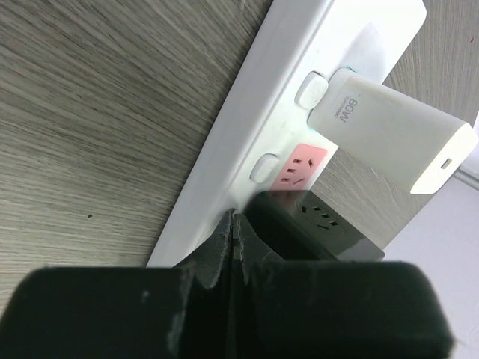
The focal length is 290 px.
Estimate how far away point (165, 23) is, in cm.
10.5
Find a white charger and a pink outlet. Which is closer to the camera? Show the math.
White charger: at (416, 143), depth ~ 11.4 cm
Pink outlet: at (304, 160), depth ~ 16.5 cm
Compare the depths: 11.4 < 16.5
Closer: white charger
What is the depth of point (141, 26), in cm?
10.0
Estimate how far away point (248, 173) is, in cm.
14.3
